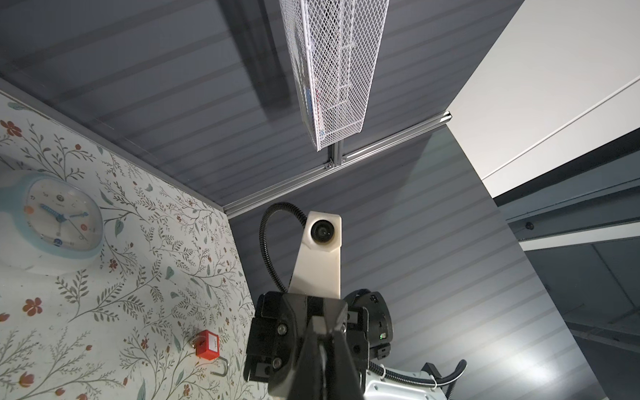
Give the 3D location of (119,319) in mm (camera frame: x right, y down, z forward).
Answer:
(-264, 148, 322)

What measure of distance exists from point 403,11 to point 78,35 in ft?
1.665

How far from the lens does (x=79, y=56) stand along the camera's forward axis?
13.16 inches

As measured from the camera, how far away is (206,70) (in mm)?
423

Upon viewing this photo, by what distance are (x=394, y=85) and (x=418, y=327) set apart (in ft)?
2.350

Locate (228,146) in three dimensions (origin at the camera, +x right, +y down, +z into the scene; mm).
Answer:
(-231, -126, 625)

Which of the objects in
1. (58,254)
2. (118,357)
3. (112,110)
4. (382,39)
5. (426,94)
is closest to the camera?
(58,254)

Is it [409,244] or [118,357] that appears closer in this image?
[118,357]

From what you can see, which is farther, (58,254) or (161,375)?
(161,375)

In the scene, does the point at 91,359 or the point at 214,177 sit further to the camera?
the point at 214,177

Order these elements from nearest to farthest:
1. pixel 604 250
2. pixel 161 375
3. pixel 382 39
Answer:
pixel 161 375 → pixel 382 39 → pixel 604 250

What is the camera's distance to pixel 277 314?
204mm

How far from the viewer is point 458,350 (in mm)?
782

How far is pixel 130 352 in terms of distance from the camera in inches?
12.54

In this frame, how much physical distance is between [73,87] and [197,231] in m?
0.348

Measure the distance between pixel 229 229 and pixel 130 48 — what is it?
58.2 cm

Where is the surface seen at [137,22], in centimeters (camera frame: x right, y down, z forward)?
(-23.8, -21.6, 32.7)

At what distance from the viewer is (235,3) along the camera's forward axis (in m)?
0.353

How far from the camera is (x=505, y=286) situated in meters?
0.817

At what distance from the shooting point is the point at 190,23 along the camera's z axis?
0.352m

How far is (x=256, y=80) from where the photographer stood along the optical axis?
481 millimetres

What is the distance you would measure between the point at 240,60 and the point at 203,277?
437 mm

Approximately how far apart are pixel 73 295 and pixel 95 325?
4.2cm
